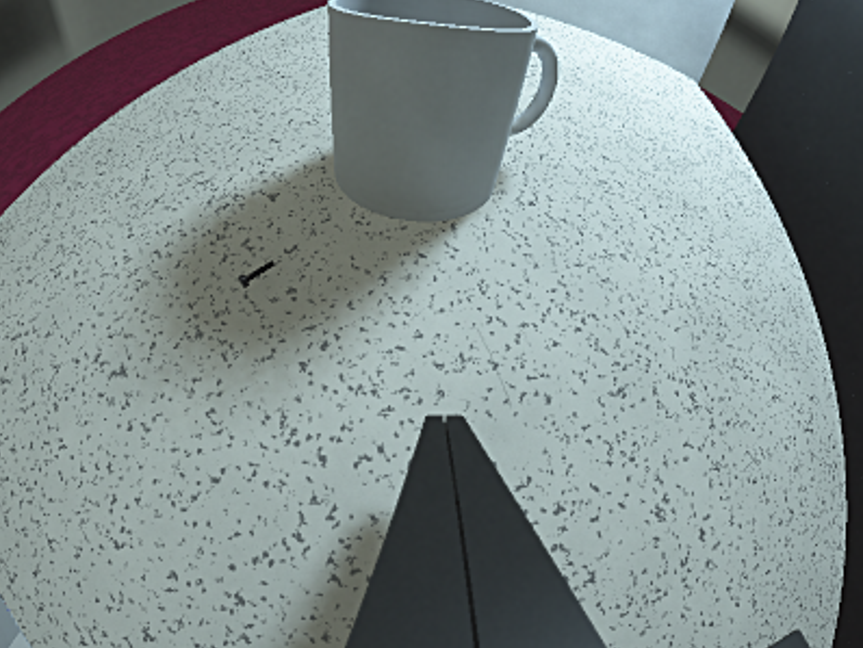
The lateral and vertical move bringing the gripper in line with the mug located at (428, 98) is 0.3 centimeters left and 9.9 centimeters up.
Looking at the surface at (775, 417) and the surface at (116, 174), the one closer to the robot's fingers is the surface at (775, 417).
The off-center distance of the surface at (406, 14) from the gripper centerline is 1.1 centimeters left.
